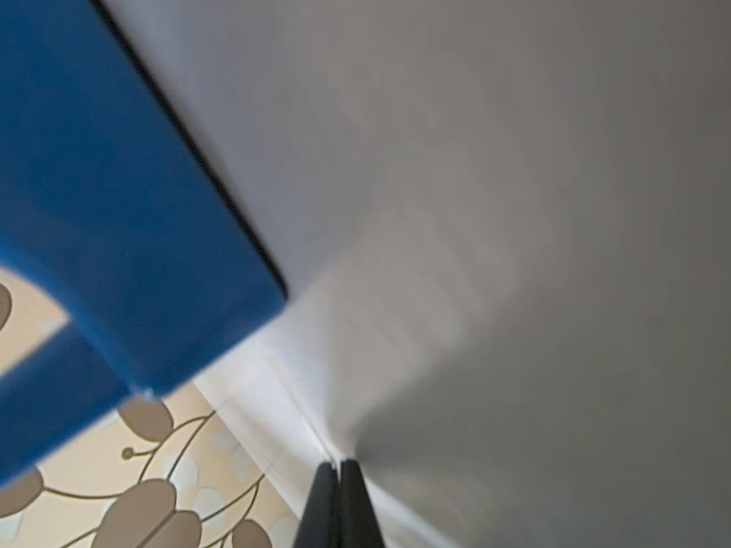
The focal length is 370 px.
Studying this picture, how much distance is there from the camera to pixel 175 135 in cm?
4.8

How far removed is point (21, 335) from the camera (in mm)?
530

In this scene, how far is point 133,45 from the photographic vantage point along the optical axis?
0.046 m

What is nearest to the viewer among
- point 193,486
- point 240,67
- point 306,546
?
point 240,67

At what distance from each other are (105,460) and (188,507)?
15.7 centimetres

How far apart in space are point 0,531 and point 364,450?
2.372 ft

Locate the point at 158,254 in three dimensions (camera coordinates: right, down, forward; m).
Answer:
(-0.028, -0.003, 0.047)

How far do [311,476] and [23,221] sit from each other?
0.125m

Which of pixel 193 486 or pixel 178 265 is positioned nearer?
pixel 178 265

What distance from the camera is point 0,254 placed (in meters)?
0.039

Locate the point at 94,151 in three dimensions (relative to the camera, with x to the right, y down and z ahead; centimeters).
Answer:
(-3.4, -1.4, 4.3)

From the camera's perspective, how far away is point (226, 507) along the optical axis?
644 millimetres

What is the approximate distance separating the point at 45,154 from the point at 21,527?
0.740 metres

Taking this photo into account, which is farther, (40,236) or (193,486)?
(193,486)

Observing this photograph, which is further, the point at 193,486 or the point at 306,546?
the point at 193,486

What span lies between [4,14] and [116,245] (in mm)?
27

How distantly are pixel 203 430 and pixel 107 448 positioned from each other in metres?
0.148

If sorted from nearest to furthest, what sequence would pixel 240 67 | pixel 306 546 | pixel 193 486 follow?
pixel 240 67, pixel 306 546, pixel 193 486

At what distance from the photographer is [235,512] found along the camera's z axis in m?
0.650

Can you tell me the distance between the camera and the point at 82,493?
0.539 m

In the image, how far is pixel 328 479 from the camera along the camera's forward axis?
8.3 centimetres

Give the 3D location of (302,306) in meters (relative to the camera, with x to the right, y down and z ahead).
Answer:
(-0.011, 0.005, 0.060)

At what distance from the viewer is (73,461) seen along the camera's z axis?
1.767 ft
